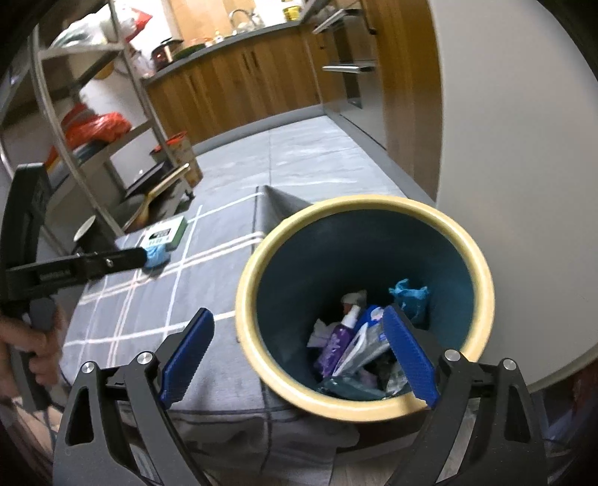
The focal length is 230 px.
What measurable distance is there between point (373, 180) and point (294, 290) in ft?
2.048

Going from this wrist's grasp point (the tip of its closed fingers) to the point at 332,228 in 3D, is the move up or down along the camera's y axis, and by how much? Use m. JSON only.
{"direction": "up", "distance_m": 0.062}

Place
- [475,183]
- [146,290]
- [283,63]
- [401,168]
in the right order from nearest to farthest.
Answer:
[475,183], [146,290], [401,168], [283,63]

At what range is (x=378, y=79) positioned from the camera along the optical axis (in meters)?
0.520

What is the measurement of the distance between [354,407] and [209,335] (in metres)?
0.112

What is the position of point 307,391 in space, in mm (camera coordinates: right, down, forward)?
(6, 108, 148)

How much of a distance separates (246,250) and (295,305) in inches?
4.13

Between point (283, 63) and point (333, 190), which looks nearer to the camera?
point (333, 190)

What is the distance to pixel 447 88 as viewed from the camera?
0.177m

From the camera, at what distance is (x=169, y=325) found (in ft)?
0.863

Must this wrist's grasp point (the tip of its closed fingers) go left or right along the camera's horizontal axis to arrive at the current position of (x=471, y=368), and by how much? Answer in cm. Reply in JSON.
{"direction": "right", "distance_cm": 6.2}

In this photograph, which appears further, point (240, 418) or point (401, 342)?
point (240, 418)

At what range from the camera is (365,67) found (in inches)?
20.85

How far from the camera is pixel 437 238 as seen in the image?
0.242 m

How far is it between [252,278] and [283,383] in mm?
118

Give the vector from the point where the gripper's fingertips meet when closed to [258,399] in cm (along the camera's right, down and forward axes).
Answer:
(-3.9, 10.6, 5.0)

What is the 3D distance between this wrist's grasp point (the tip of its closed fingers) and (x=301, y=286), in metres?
0.192

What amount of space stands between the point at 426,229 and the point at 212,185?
1.092 m

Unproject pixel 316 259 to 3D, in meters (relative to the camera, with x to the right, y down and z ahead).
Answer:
(0.024, 0.017, 0.318)

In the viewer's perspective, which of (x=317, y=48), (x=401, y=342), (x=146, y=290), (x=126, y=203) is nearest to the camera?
(x=401, y=342)

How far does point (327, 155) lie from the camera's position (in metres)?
1.007

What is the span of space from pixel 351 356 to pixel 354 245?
15.4 centimetres

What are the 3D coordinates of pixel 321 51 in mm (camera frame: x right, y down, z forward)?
(121, -1079, 926)

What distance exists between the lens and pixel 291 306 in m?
0.310

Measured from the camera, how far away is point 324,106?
145.3 cm

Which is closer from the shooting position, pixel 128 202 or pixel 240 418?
pixel 240 418

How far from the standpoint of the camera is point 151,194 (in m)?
0.701
